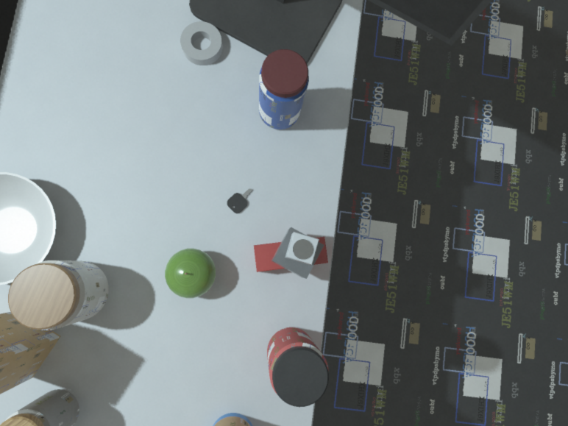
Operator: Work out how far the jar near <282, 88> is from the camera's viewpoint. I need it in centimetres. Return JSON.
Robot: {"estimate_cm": 52.9}
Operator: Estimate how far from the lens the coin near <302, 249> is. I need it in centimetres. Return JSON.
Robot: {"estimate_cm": 51.5}
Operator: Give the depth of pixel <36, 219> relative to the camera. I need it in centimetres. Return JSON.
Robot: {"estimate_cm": 62.0}
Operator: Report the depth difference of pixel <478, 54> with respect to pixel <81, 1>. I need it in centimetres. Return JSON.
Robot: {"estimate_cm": 72.7}
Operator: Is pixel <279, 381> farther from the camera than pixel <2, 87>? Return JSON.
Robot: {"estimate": false}
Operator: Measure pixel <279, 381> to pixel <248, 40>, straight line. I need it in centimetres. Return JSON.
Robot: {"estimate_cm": 51.9}
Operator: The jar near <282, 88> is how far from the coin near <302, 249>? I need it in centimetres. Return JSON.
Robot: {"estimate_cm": 20.7}
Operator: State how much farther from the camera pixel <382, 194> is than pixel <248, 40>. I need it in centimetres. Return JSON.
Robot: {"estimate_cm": 64.4}
